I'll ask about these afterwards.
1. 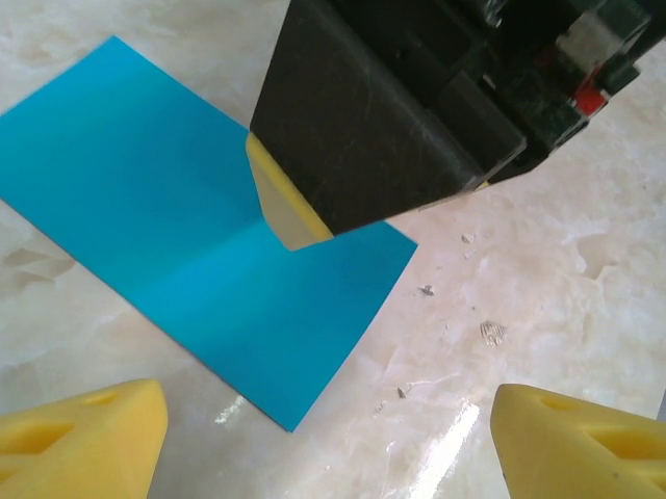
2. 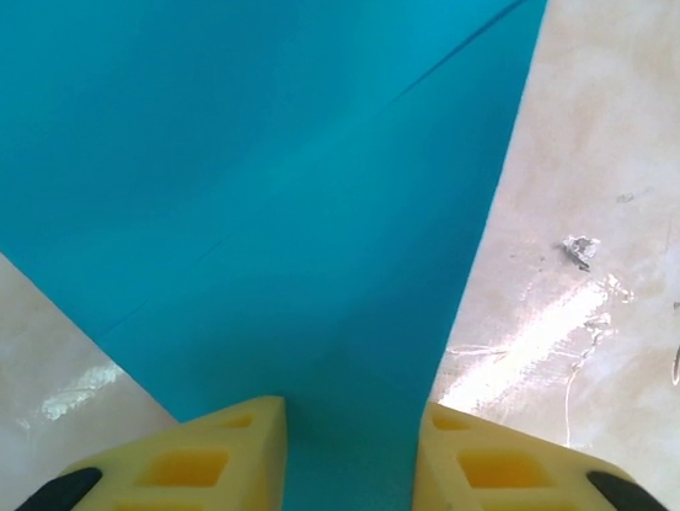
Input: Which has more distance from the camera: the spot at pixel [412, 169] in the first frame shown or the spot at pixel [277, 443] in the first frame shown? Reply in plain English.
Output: Probably the spot at pixel [277, 443] in the first frame shown.
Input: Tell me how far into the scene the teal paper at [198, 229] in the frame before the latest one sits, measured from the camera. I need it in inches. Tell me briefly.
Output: Approximately 7.7 inches.
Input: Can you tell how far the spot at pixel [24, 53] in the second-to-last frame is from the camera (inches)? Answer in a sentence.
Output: The depth is 8.2 inches.
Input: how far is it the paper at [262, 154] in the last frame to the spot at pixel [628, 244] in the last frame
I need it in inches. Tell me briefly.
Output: Roughly 3.4 inches in a straight line.
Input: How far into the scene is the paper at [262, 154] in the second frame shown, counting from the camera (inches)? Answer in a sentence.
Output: Its depth is about 3.9 inches.
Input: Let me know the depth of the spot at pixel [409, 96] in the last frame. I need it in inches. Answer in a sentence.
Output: The depth is 4.0 inches.
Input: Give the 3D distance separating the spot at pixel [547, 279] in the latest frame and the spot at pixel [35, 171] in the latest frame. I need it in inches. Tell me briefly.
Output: Around 4.4 inches.
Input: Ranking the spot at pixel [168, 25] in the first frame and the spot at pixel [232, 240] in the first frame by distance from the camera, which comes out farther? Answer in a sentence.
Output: The spot at pixel [168, 25] in the first frame is the farther one.
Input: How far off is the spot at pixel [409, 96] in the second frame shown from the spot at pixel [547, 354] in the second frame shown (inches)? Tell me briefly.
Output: Just about 2.6 inches.
